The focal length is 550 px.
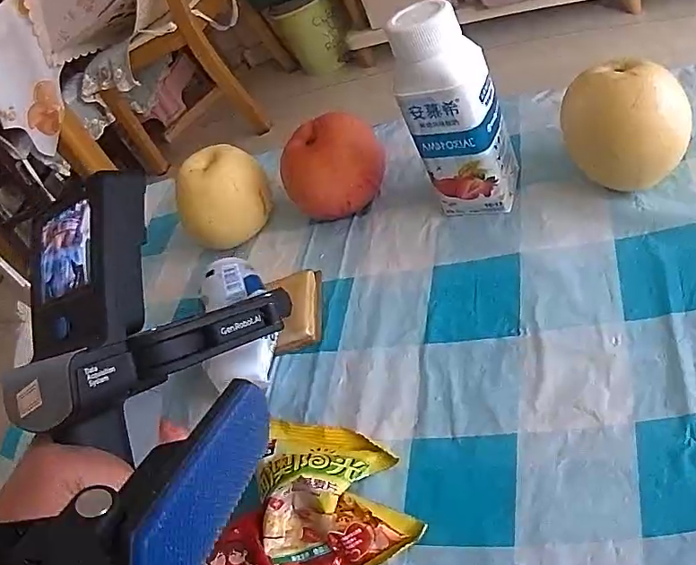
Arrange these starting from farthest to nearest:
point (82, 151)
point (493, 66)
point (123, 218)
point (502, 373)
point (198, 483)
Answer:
1. point (82, 151)
2. point (493, 66)
3. point (502, 373)
4. point (123, 218)
5. point (198, 483)

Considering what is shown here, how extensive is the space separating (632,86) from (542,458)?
200 millimetres

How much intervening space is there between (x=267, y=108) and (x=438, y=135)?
1.458m

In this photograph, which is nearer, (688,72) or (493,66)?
(688,72)

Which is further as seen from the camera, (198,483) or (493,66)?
(493,66)

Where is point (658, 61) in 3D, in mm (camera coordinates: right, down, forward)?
(670, -491, 1009)

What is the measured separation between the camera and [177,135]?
6.095ft

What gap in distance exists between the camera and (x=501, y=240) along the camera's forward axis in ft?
1.078

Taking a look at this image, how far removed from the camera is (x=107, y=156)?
1513 mm

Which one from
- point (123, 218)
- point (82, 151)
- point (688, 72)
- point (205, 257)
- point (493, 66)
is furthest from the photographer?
point (82, 151)

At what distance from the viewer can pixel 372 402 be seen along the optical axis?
0.995 ft

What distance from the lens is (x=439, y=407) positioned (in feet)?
0.922

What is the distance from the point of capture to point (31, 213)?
149.3cm

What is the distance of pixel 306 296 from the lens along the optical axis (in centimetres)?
36.8

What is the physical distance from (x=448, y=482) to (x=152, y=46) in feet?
4.806

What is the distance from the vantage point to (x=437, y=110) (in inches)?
11.57

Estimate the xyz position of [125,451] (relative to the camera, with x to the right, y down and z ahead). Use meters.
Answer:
(-0.101, 0.073, 0.221)

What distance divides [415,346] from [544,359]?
75 mm

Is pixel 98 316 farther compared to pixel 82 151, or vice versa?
pixel 82 151

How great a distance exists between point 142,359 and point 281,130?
1380 mm

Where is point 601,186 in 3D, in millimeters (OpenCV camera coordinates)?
(154, -59, 309)

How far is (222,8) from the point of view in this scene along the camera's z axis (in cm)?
148.3

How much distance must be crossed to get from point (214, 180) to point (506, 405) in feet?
0.880
